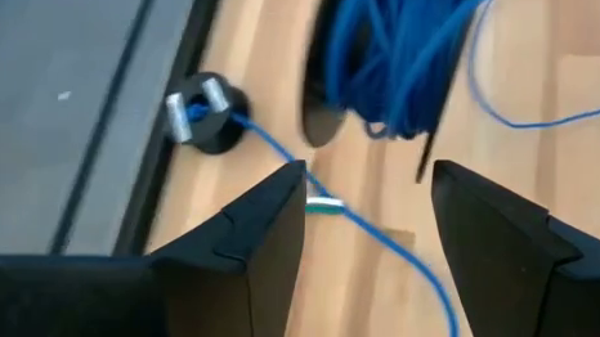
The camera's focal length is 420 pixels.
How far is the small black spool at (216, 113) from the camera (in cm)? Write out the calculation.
True span ≈ 7.1 cm
Edge pixels: (211, 72), (221, 153)
Apparent span = √((221 − 211)² + (153 − 72)²) = 82 px
Distance = focal length × true span ÷ apparent span = 420 × 7.1 ÷ 82 = 36.4 cm
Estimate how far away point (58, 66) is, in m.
1.859
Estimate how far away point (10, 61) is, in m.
2.003
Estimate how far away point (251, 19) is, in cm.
41.7
